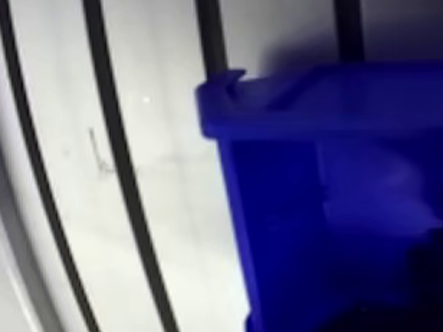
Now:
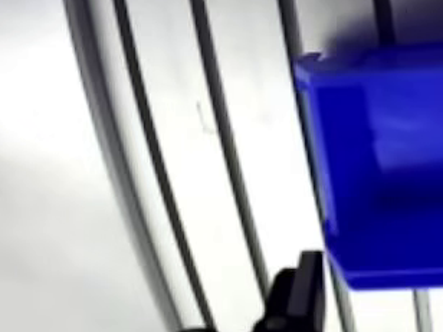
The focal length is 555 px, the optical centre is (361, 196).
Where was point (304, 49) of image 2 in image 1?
[228, 62]
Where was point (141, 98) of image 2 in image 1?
[27, 116]
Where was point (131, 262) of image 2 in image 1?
[24, 319]
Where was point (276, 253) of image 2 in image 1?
[195, 331]
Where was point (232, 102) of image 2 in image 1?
[132, 132]
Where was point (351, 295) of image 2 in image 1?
out of view
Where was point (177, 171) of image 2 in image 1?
[70, 216]
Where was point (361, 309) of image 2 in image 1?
out of view
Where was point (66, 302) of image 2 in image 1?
out of view
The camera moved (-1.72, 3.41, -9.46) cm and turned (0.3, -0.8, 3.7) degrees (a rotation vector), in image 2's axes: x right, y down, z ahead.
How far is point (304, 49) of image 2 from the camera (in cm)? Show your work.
In image 1: (228, 62)
Lens distortion: too large to triangulate
Depth by eye ≈ 28.6 cm
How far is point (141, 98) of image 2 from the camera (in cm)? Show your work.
In image 1: (27, 116)
Lens distortion: too large to triangulate
Depth by eye ≈ 31.3 cm
